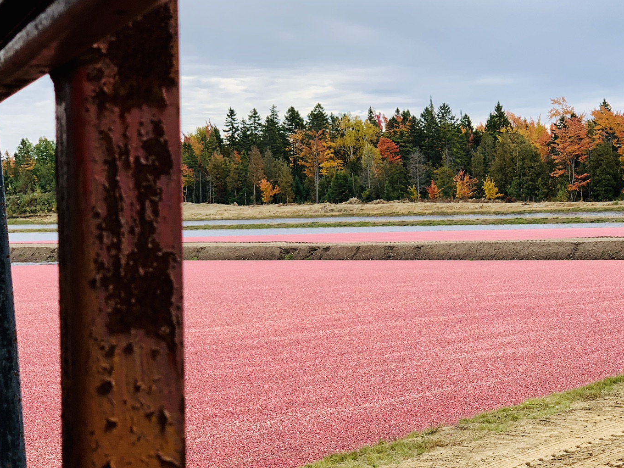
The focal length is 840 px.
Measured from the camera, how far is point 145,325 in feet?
2.74

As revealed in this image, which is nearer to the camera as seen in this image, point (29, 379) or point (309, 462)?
point (309, 462)

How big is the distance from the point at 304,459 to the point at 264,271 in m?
14.8

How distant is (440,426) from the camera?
230 inches

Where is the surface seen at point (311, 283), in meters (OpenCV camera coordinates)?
(-0.01, 1.00, 16.74)

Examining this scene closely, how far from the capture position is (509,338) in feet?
31.3

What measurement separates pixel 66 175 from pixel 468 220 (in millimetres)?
45258

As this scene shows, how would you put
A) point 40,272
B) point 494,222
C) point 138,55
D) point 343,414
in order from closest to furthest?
1. point 138,55
2. point 343,414
3. point 40,272
4. point 494,222

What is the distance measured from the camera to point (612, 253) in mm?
20370

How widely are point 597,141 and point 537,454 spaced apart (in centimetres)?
7974

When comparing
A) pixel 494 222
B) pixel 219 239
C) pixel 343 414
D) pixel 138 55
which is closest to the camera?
pixel 138 55

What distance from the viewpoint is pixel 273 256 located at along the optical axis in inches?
947

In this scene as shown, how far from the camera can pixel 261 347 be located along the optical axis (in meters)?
9.50

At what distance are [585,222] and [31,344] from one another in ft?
113

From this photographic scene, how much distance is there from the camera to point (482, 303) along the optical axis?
12.8m

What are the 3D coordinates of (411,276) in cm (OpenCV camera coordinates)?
(211, 91, 1770)

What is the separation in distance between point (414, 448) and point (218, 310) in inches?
314

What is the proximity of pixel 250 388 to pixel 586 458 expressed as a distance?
332cm

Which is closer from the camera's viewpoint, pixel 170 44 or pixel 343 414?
pixel 170 44

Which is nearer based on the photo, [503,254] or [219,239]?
[503,254]

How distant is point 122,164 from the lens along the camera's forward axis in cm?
81

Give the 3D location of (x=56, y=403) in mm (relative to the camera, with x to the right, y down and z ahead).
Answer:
(-2099, 1391, 6859)

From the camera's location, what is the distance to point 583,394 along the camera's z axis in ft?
21.7
